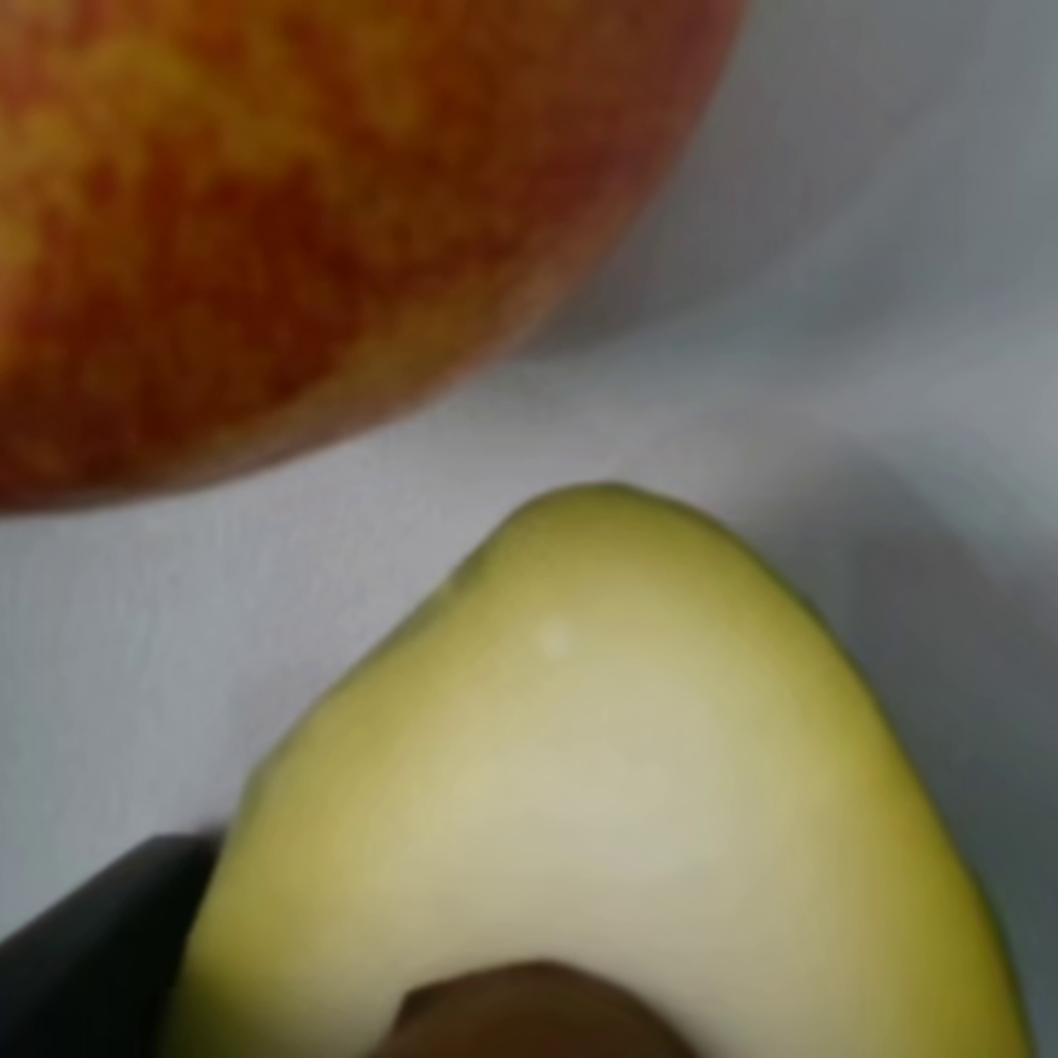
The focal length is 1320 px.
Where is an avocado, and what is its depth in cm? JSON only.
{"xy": [631, 816], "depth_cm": 9.2}
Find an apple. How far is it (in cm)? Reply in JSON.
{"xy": [274, 199], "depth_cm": 4.7}
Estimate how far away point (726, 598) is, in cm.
9.2
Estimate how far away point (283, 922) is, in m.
0.10
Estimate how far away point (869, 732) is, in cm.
9.1
